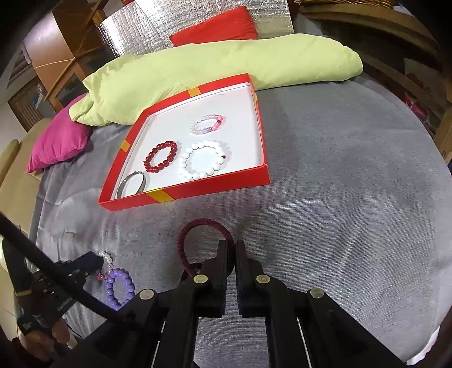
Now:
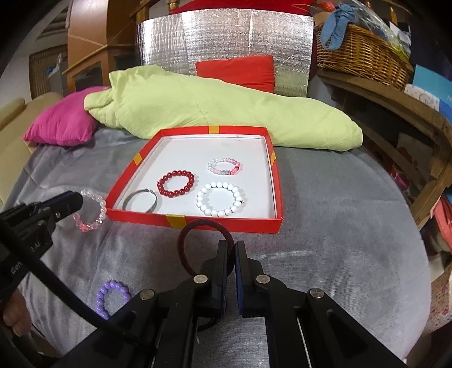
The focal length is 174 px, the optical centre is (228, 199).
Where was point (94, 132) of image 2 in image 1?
[89, 136]
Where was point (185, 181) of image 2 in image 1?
[168, 152]
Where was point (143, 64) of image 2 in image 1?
[117, 57]
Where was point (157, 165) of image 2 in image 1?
[144, 145]
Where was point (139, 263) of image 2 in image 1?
[134, 246]
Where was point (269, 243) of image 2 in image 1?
[261, 197]
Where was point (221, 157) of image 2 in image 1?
[202, 116]
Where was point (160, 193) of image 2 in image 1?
[147, 171]
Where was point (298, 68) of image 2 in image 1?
[277, 11]
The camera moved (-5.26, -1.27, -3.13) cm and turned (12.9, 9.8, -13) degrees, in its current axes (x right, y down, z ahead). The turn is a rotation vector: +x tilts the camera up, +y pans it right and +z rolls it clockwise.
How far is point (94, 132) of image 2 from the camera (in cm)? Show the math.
Match in image 1: (89, 136)
Lens distortion: too large to triangulate
Depth ≈ 45.7 cm
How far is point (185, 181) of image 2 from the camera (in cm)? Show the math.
Match in image 1: (168, 152)
Lens distortion: small
Corrected for the turn = (168, 152) rotated by (-12.9, -9.8, 13) degrees = (144, 174)
Parallax in x = 144 − 185 = -41 px
Pixels from centre = 144 − 228 = -84 px
Depth = (focal length × move right − pixels from centre × move ahead) ÷ parallax = (174 × (-5.26) − (-84) × (-3.13)) ÷ (-41) = (-915.24 − 262.92) ÷ (-41) = -1178.16 ÷ (-41) = 28.7 cm
